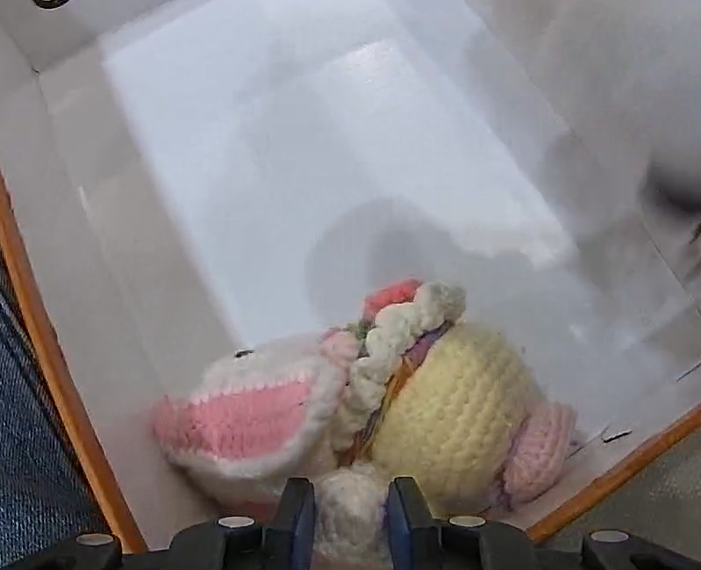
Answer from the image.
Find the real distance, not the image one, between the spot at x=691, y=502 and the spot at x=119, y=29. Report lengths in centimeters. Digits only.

35.8

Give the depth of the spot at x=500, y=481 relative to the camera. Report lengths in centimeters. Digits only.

18.5

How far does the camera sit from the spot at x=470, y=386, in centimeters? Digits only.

18.7

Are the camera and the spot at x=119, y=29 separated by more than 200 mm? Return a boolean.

True

